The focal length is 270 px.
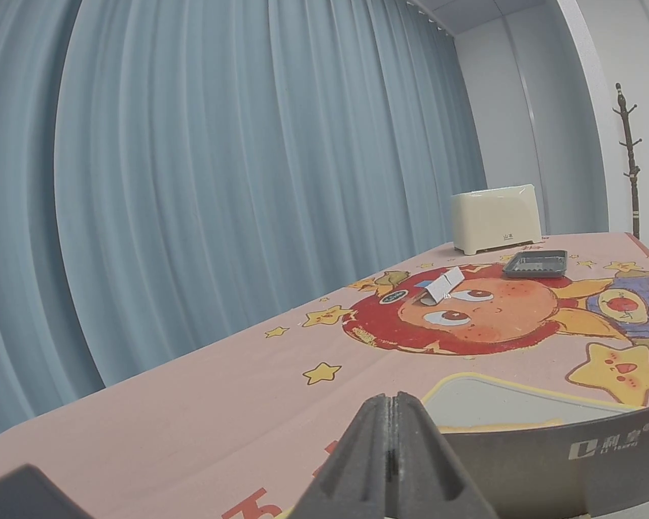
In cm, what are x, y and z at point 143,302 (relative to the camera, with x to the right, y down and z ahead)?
(-54.1, 12.2, 72.4)

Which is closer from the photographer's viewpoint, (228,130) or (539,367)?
(539,367)

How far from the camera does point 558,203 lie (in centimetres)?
189.7

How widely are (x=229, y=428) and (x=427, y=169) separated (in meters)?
1.892

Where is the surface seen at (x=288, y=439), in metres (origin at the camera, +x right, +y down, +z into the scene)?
(-0.031, 0.127, 0.168)

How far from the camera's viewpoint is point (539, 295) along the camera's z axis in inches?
10.70

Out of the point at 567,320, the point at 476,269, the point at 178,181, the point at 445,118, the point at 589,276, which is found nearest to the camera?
the point at 567,320

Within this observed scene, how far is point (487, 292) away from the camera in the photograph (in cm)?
33.8

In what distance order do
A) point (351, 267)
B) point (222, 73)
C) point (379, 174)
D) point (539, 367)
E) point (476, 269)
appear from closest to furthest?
1. point (539, 367)
2. point (476, 269)
3. point (222, 73)
4. point (351, 267)
5. point (379, 174)

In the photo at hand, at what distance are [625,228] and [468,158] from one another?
151.6 centimetres

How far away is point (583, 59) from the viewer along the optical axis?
84.9 cm

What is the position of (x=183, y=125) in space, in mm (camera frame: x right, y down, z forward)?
(-488, -442, 809)

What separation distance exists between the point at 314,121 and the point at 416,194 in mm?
826

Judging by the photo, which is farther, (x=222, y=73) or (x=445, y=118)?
(x=445, y=118)

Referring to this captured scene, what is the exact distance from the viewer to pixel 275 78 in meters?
1.027

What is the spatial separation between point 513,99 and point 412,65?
1.243 meters

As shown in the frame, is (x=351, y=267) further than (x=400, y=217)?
No

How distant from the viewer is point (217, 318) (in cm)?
87.9

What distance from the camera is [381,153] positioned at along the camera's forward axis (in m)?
1.430

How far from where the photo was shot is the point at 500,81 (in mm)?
2022

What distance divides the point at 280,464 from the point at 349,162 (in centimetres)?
131.1

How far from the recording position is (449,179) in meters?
1.923

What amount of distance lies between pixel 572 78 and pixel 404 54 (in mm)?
1637
